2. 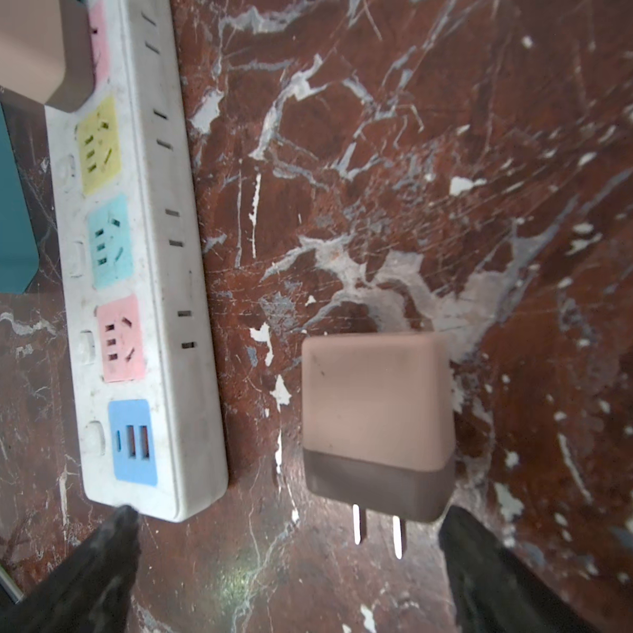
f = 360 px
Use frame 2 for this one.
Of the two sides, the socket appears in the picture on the left.
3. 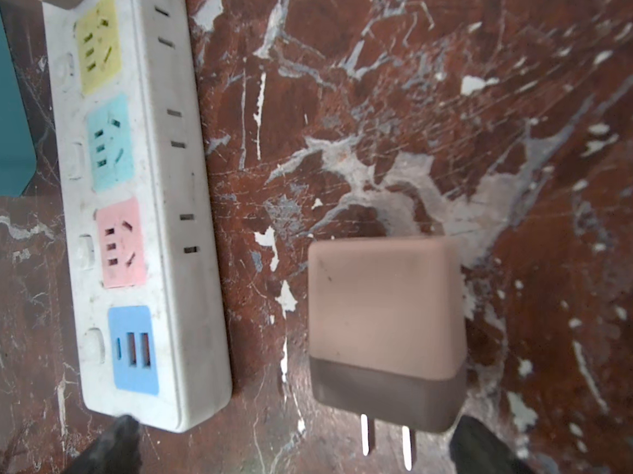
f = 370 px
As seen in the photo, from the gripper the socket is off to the left.
